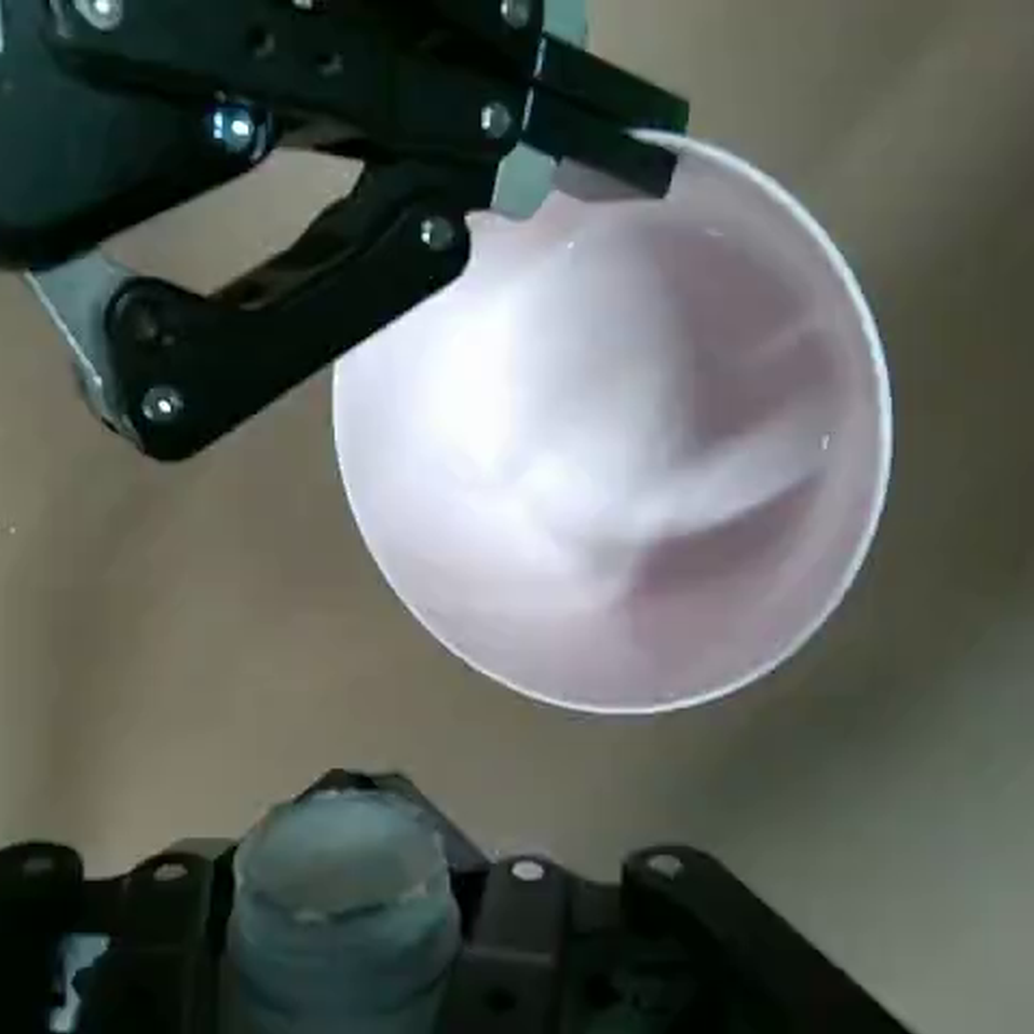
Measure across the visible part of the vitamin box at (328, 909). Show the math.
Actual size ≈ 2.6 cm
Edges: (234, 909), (458, 909)
Size in the image = 458 - 234 = 224 px
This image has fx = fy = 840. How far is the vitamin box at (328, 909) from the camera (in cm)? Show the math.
Depth = focal length · actual size / size in the image = 840 · 2.6 / 224 = 9.8 cm
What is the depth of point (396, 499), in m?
0.21
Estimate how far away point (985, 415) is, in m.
0.32
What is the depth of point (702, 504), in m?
0.21
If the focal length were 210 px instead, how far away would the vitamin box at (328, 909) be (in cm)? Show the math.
Depth = focal length · actual size / size in the image = 210 · 2.6 / 224 = 2.4 cm
